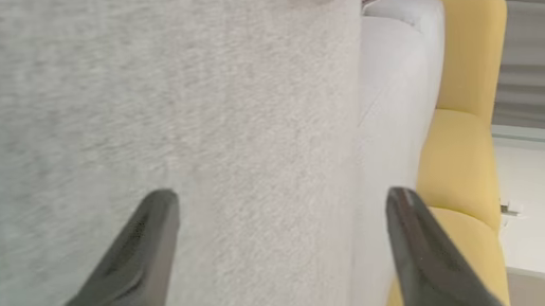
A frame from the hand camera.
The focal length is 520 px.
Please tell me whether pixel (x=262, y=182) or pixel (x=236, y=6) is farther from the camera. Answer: Pixel (x=262, y=182) is the farther one.
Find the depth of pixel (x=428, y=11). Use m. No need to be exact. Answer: About 2.0 m.
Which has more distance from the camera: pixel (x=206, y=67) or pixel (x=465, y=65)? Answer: I think pixel (x=465, y=65).
